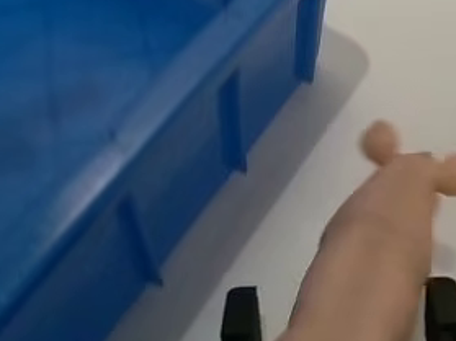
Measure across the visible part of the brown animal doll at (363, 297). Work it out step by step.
Real span ≈ 2.9 cm
Edge pixels: (306, 276), (415, 316)
Apparent span = sqrt((415 - 306)^2 + (316 - 276)^2) = 116 px
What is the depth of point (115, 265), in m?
0.161
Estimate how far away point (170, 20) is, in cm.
25.4
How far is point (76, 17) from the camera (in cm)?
25.1
